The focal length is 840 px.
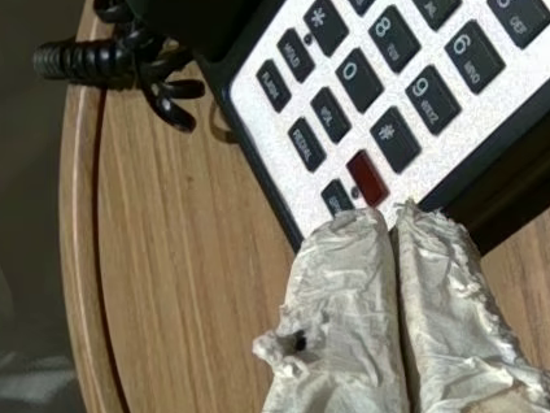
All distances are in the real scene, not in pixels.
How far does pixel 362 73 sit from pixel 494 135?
0.145ft

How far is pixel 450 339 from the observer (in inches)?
3.64

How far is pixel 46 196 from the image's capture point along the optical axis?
0.613 metres

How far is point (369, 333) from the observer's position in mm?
93

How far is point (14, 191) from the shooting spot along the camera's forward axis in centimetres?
58.5

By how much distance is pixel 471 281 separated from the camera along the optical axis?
0.101 metres

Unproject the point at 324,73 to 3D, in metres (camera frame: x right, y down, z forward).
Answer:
(0.013, -0.036, 0.232)

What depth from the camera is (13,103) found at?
55.3 centimetres

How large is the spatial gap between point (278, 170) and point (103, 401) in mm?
151

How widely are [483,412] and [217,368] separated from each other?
23.4 cm

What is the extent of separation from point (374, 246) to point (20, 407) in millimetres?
594

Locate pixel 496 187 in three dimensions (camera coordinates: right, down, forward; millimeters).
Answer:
(53, -4, 202)

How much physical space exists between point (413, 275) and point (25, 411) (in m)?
0.598

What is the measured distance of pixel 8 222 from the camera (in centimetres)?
59.7

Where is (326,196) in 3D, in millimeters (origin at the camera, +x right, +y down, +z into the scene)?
(14, -2, 233)

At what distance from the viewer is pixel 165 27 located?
0.257 metres

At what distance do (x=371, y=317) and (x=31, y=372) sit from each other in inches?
23.13

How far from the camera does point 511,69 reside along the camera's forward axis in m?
0.188
